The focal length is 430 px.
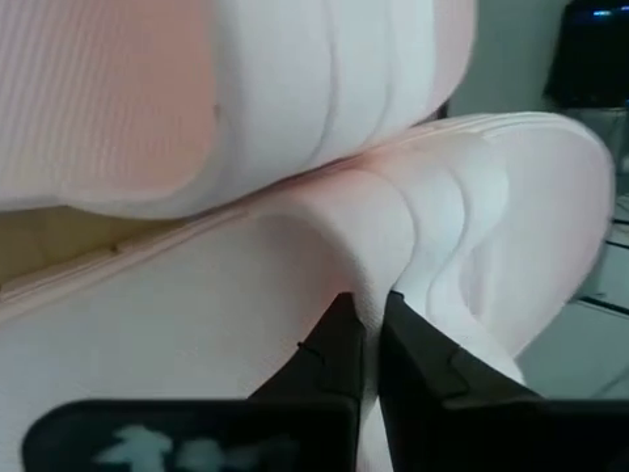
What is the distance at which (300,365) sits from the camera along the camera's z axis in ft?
0.221

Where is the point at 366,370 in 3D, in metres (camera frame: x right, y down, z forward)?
(0.011, 0.028, 0.087)

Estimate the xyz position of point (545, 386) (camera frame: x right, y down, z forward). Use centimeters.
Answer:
(139.1, 90.3, 248.5)

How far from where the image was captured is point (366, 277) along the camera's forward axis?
0.093 metres

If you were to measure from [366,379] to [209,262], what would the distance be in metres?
0.058

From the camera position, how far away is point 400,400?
75 millimetres

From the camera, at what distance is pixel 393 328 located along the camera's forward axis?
82mm

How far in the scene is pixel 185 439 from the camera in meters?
0.036

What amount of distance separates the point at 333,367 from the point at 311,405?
0.032 m

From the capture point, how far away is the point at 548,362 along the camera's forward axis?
8.062ft

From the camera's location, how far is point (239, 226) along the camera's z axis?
0.119 m

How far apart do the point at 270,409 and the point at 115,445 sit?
0.045ft

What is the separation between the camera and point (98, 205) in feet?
0.345

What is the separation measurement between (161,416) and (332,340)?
0.148 feet

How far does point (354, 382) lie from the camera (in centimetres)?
6.4

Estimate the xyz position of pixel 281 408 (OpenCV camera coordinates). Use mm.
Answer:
(-3, 14, 35)
